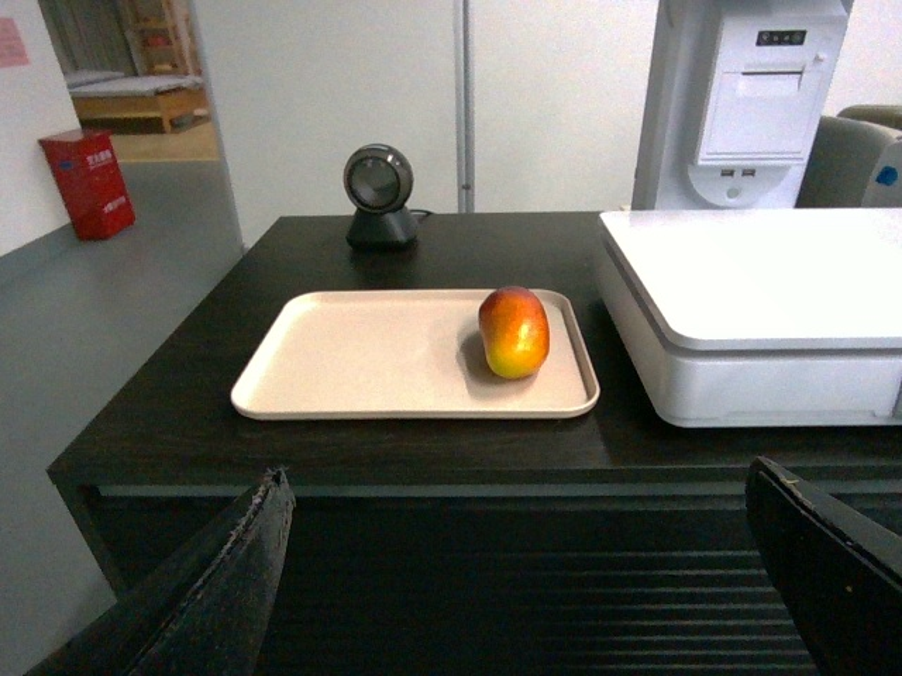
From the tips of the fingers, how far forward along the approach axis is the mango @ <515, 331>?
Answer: 339 mm.
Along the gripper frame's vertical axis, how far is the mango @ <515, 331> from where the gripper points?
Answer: Down by 156 mm.
